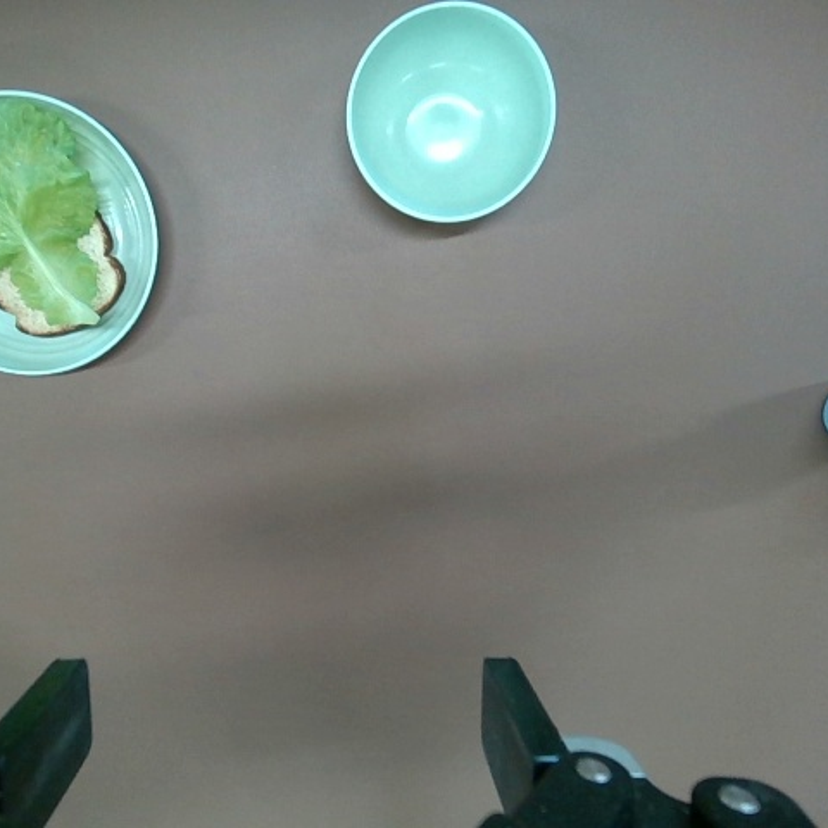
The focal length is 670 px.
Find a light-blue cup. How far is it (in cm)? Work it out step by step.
Position in the image: (452, 87)
Opposite edges: (347, 112), (554, 112)
Apparent span = 554 - 347 = 207 px
Actual span ≈ 13.4 cm
Depth = focal length * actual span / apparent span = 670 * 13.4 / 207 = 43.4 cm
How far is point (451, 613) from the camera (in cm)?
56.0
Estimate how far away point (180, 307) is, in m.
0.51
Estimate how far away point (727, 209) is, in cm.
49.0
